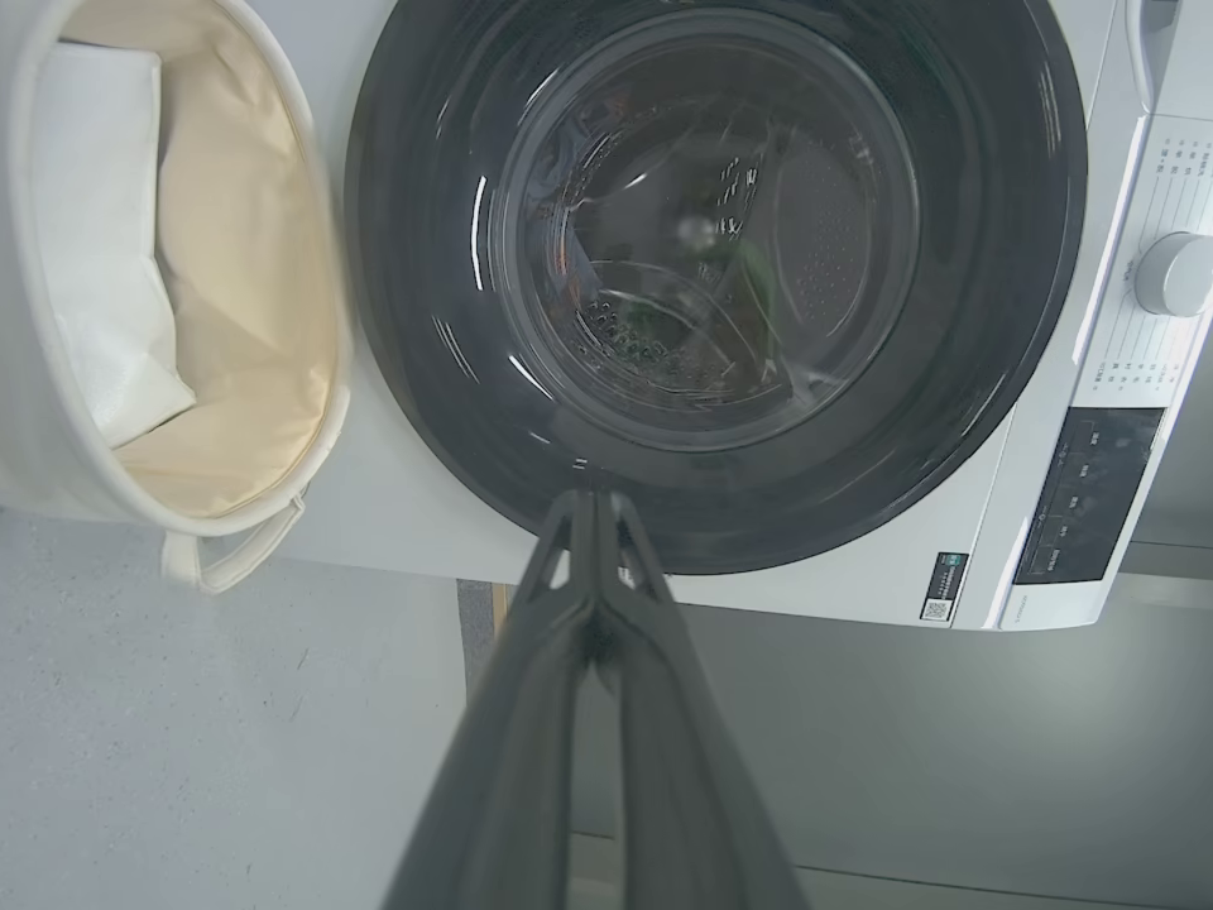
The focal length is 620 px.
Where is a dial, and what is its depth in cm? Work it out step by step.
Location: (1182, 271)
Edges: (1169, 315), (1182, 232)
Size in the image = √((1182 − 1169)² + (315 − 232)²) = 84 px
Real size ≈ 5.1 cm
Depth = focal length × real size ÷ size in the image = 620 × 5.1 ÷ 84 = 37.6 cm
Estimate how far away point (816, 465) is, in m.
0.461
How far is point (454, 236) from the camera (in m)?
0.444
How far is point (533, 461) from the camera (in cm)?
48.7
